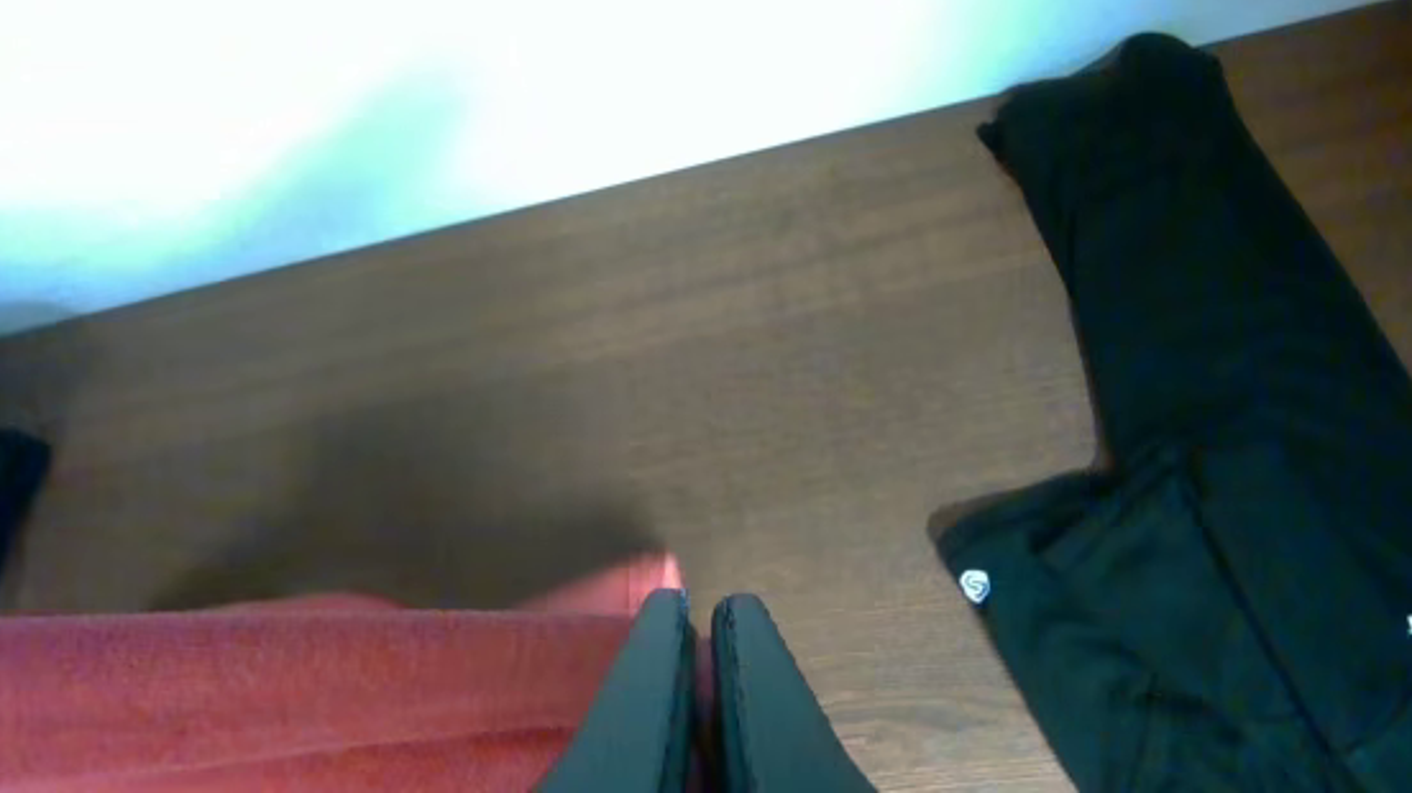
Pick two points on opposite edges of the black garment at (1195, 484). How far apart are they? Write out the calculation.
Real size ≈ 28.4 cm
Edge pixels: (981, 610), (1400, 364)
Apparent size = √((1400 - 981)² + (610 - 364)²) = 486 px
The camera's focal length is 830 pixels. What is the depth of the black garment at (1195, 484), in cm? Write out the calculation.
Depth = focal length · real size / apparent size = 830 · 28.4 / 486 = 48.5 cm
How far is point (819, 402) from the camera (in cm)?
55.7
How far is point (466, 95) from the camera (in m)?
0.559
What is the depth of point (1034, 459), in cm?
51.1
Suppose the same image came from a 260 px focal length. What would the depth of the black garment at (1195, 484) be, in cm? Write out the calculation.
Depth = focal length · real size / apparent size = 260 · 28.4 / 486 = 15.2 cm
